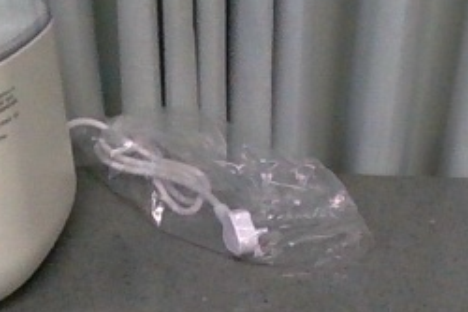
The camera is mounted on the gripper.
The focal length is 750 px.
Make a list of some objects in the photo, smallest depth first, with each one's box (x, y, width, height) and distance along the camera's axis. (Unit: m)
- clear plastic bag: [69, 112, 302, 157], 0.555 m
- white cable: [67, 118, 199, 138], 0.598 m

